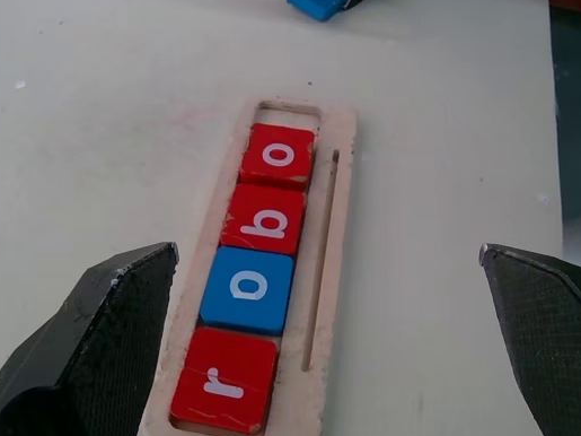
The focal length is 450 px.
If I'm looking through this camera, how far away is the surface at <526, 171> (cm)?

approximately 21.8 cm

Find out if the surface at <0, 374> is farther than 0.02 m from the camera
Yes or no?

yes

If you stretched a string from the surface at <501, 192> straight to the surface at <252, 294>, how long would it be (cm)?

approximately 12.8 cm

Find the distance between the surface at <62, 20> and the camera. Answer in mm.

approximately 265 mm

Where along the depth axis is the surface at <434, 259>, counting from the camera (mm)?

approximately 188 mm

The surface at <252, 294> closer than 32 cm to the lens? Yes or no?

yes

